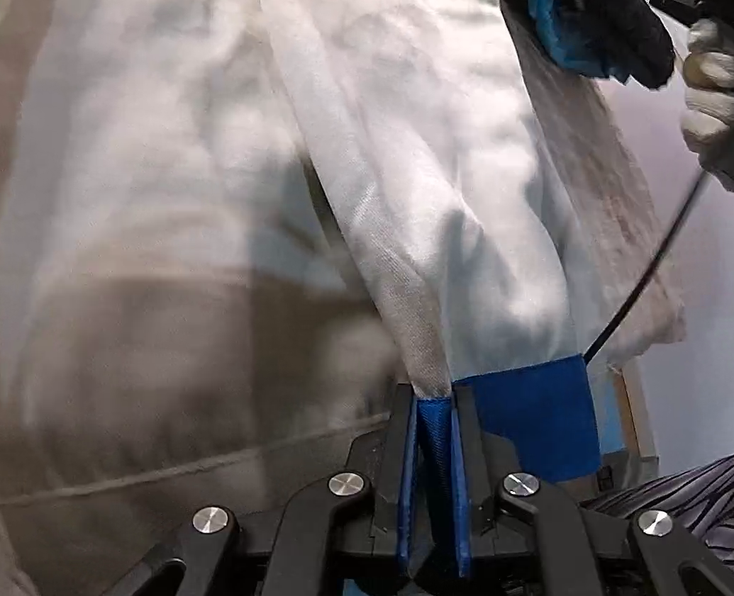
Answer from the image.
What's the camera depth reading for point (342, 37)? (in millimetres) No need to be exact. Leave out the unit. 172
Is point (537, 563) farther from the camera than point (78, 147), or is it the other way around? point (78, 147)
Can you tell how far point (135, 116) is from the camera? (in millimetres) No need to be exact. Leave out the unit. 110
